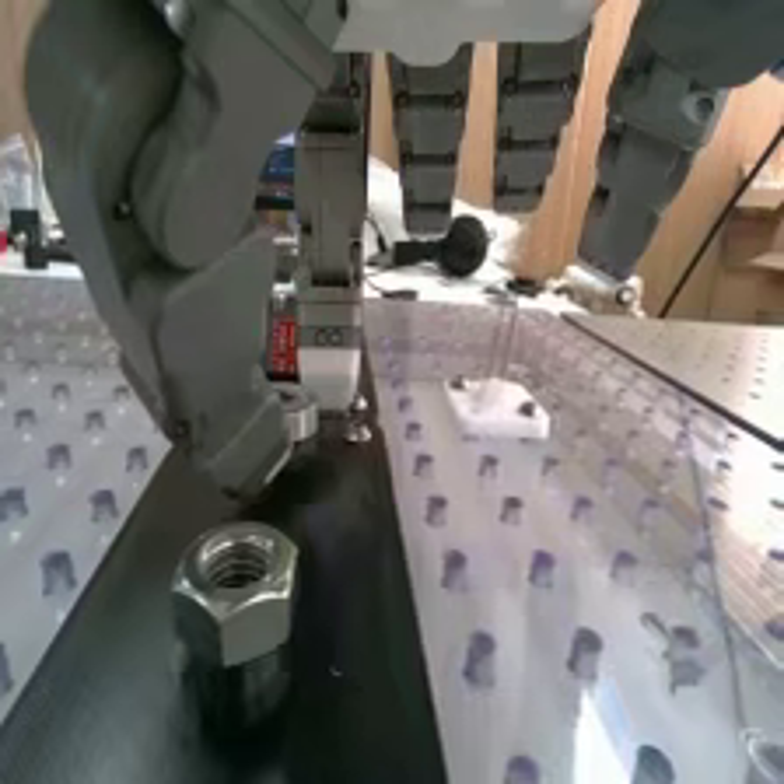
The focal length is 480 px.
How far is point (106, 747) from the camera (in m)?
0.070
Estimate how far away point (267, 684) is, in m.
0.078
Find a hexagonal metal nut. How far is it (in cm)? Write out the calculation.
Location: (232, 593)
Opposite edges: (173, 595), (292, 595)
Size in the image = 292 − 173 = 119 px
True size ≈ 1.8 cm
Distance from the camera = focal length × true size ÷ size in the image = 480 × 1.8 ÷ 119 = 7.3 cm
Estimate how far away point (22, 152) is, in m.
0.971
